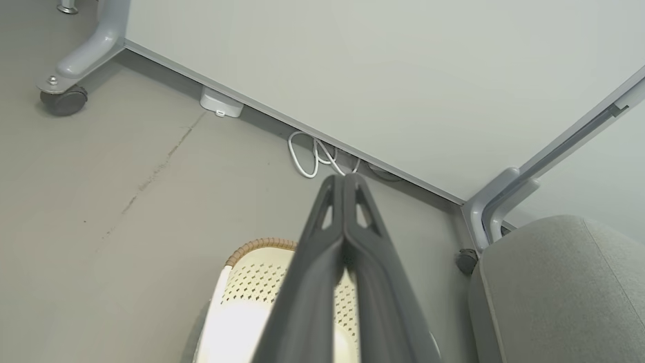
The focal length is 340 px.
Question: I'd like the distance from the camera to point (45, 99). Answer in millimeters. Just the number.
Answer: 590

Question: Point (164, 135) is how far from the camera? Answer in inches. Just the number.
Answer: 27.1

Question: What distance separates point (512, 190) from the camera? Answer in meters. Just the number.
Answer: 0.867

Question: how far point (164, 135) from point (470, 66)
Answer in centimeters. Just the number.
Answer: 63.0

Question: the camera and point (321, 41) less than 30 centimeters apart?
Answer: no

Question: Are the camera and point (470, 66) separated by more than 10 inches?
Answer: yes

